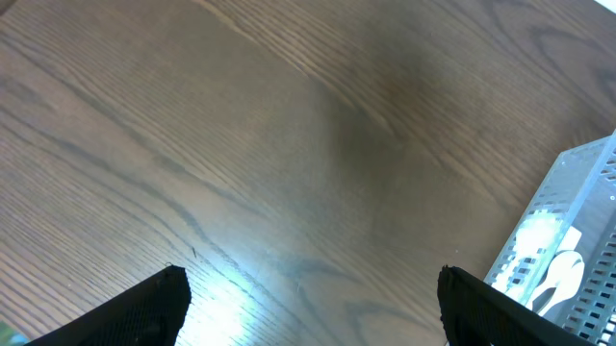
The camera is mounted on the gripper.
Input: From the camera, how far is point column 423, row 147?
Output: around 41.1 centimetres
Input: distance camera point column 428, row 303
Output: around 38.4 centimetres
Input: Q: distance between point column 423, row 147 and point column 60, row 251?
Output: around 46.7 centimetres
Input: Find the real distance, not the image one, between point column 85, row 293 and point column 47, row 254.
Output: around 6.6 centimetres
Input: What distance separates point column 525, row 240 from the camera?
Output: around 37.4 centimetres
